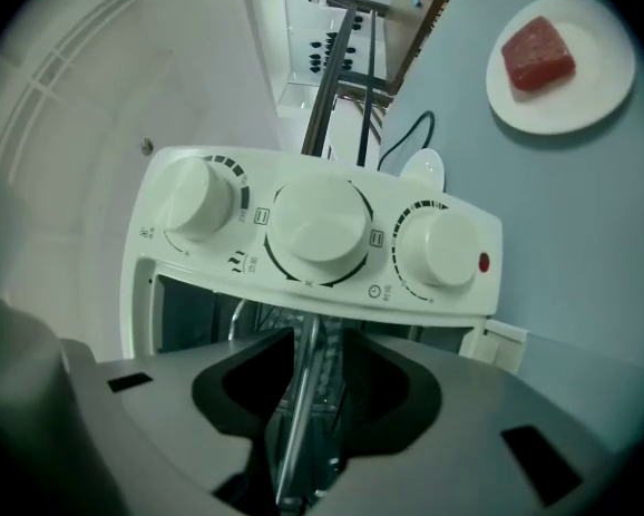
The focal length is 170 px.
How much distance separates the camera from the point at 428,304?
0.079 metres

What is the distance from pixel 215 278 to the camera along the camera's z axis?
0.085m

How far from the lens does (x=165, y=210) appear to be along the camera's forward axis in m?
0.066

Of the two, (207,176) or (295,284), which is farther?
(295,284)

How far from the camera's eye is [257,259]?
0.074 m

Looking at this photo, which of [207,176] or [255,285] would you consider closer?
[207,176]

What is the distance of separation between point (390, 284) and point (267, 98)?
347.9 centimetres

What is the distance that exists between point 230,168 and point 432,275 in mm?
110

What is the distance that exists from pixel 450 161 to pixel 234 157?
0.802 ft

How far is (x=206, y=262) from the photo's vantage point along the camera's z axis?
0.087 metres

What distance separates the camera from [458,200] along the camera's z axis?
0.272 feet

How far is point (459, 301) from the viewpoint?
7.9 cm

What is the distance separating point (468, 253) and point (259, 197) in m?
0.104

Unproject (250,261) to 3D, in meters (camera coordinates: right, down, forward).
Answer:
(-0.032, 0.002, 0.072)

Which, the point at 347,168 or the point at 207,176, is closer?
the point at 207,176

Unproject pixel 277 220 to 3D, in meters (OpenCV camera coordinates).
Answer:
(-0.021, -0.018, 0.077)

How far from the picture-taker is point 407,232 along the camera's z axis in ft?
0.251
